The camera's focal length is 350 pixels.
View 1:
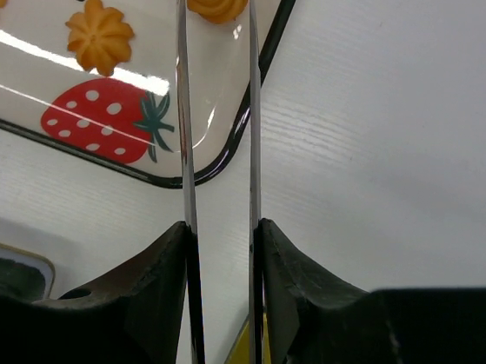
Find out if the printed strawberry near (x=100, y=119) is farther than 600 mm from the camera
nope
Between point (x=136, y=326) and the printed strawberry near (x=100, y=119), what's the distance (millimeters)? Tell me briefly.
roughly 192 mm
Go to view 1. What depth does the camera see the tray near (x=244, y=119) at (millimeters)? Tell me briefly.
230 mm from the camera.
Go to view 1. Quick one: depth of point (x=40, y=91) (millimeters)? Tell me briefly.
Its depth is about 225 mm.
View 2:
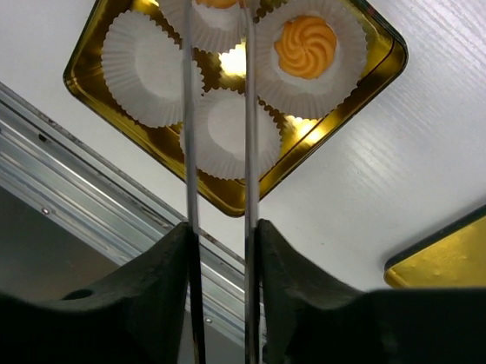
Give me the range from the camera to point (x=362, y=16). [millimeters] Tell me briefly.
Somewhere near 201 mm.
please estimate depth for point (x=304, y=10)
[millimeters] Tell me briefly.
219 mm from the camera.
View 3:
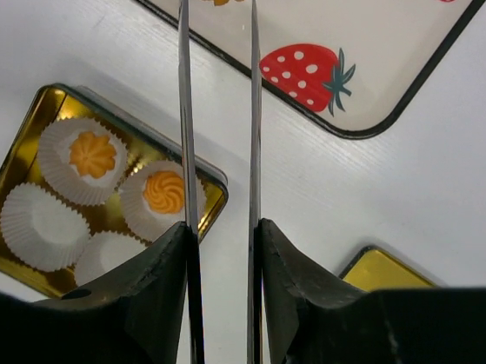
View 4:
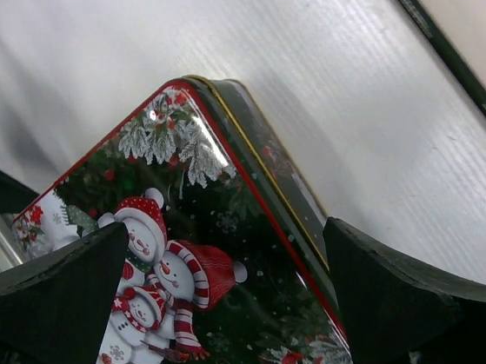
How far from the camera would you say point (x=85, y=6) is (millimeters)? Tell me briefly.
Approximately 232 mm.
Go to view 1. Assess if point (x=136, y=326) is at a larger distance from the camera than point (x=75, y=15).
nope
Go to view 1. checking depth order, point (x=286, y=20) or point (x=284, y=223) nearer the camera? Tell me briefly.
Point (x=286, y=20) is closer.
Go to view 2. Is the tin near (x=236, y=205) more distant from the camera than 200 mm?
yep
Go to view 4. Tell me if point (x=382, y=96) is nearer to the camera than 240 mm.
yep
